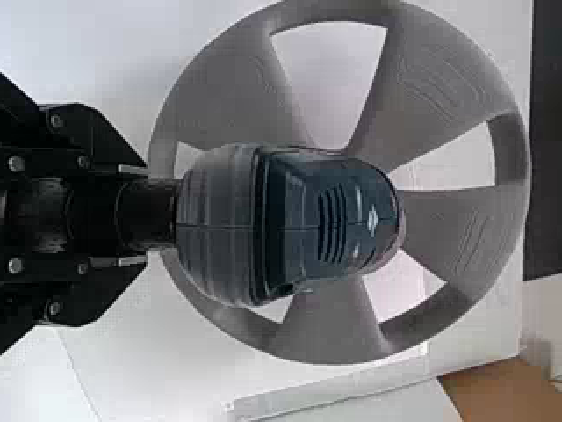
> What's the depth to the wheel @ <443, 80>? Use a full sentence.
Seen from the camera, the wheel @ <443, 80> lies at a depth of 24.2cm.
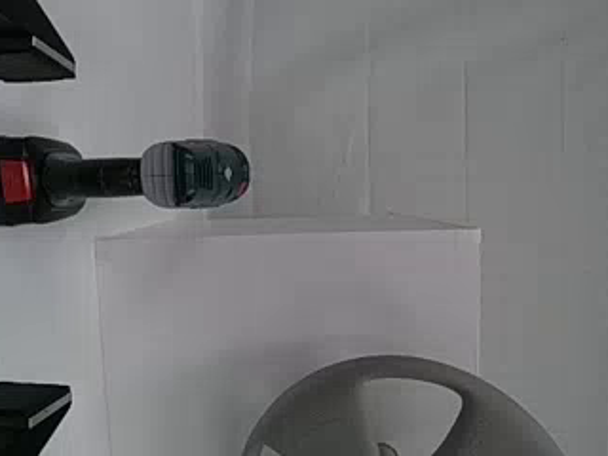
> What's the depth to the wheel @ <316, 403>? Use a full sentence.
Seen from the camera, the wheel @ <316, 403> lies at a depth of 34.0cm.
